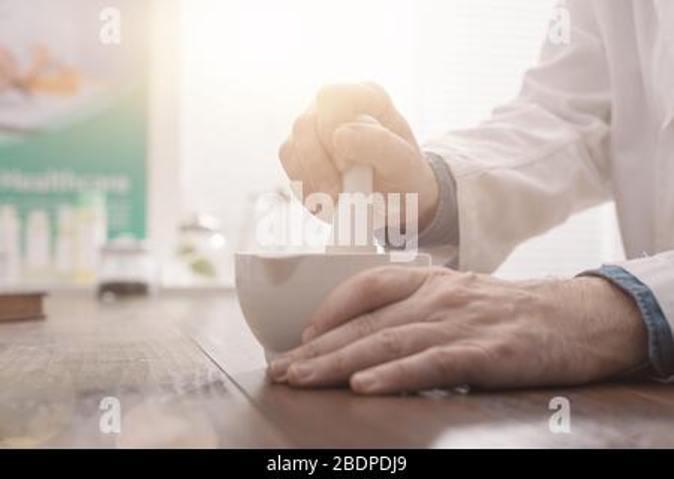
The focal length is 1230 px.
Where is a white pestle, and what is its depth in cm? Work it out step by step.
Position in the image: (354, 214)
Endpoints: (351, 253), (360, 165)
Span in pixels = √((360 − 351)² + (253 − 165)²) = 88 px
Real span ≈ 5.0 cm
Distance = focal length × real span / span in pixels = 1230 × 5.0 / 88 = 69.9 cm
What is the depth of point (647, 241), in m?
1.00
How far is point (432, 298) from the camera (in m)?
0.63
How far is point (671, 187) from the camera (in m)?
0.93
